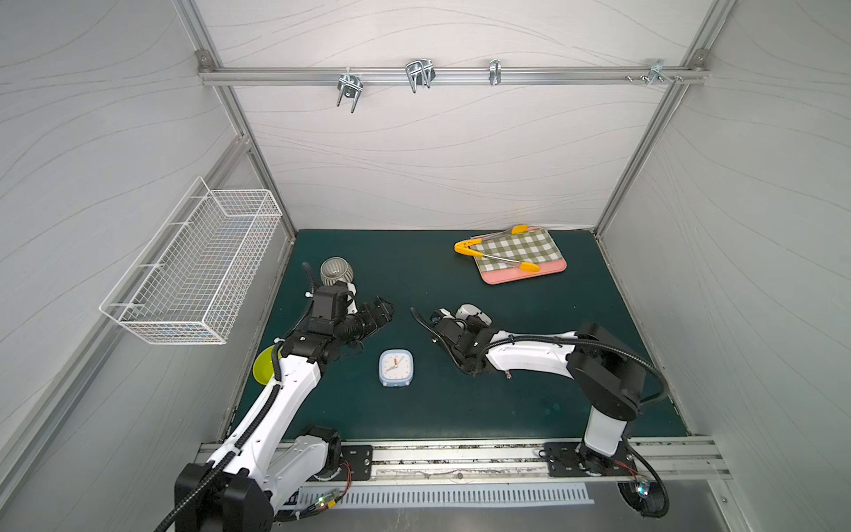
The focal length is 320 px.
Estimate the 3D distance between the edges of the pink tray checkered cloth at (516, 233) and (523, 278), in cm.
19.9
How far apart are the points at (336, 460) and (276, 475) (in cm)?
20.4
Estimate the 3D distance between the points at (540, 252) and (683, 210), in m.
0.426
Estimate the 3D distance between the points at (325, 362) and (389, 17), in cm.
76.3
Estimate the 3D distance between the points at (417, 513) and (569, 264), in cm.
86.0
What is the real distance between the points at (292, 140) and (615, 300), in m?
1.144
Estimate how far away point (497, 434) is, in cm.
79.7
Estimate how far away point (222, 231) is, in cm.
79.2
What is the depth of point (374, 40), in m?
0.780
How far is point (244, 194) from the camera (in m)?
0.774
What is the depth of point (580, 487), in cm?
72.3
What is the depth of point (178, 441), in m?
0.699
